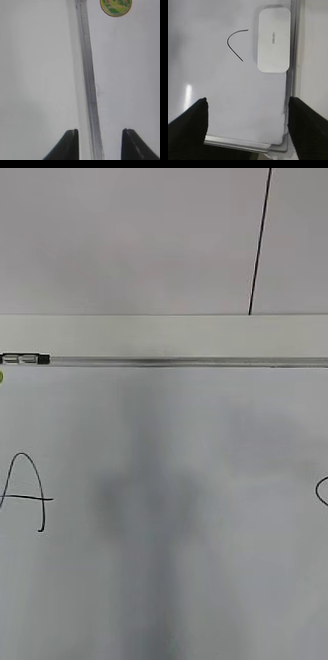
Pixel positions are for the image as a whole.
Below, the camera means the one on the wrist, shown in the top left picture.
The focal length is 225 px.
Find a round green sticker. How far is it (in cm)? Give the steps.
Position in the image: (115, 1)
Edges: (100, 1), (131, 1)
Span in the image = 131 - 100 = 31 px
Real span ≈ 5.5 cm
Distance from the camera = focal length × real span / span in the image = 225 × 5.5 / 31 = 39.9 cm
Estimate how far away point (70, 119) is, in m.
0.374
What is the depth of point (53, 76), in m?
0.379
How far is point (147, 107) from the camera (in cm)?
38.0
